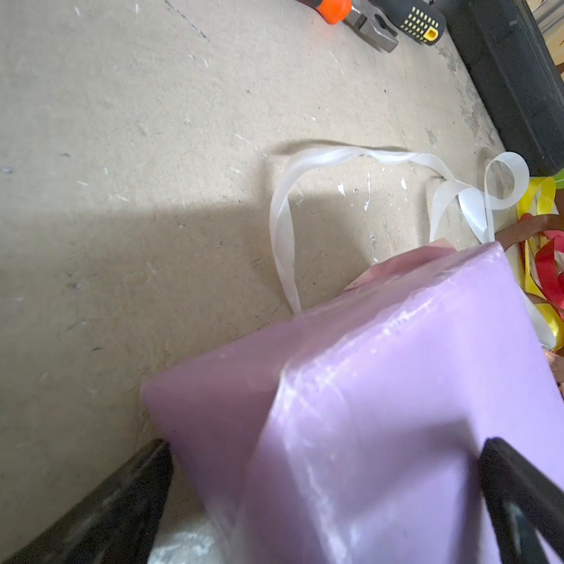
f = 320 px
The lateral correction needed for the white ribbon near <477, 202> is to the right.
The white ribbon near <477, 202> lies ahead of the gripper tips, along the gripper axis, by 26.5 cm.
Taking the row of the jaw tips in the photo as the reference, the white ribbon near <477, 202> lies above it.
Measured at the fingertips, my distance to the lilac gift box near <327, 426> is 4.0 cm.
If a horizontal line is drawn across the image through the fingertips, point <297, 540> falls below it.
